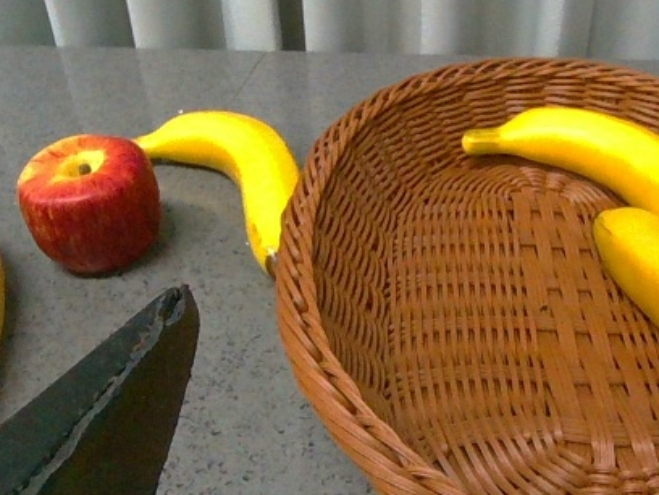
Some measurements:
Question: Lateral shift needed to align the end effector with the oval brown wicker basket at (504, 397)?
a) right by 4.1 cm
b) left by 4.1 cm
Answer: a

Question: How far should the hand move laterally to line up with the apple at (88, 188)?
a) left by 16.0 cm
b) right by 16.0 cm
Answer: a

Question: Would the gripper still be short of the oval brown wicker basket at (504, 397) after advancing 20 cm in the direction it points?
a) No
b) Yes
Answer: a

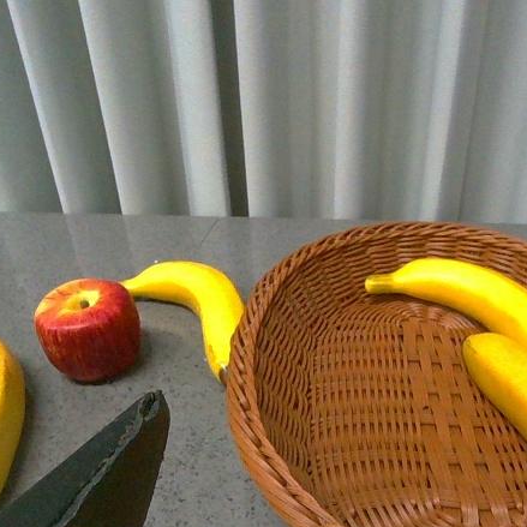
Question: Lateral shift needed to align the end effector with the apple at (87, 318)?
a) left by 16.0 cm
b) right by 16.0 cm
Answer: a

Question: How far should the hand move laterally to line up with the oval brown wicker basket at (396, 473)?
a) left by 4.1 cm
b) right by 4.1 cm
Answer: b

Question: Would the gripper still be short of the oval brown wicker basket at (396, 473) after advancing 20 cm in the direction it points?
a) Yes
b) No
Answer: b

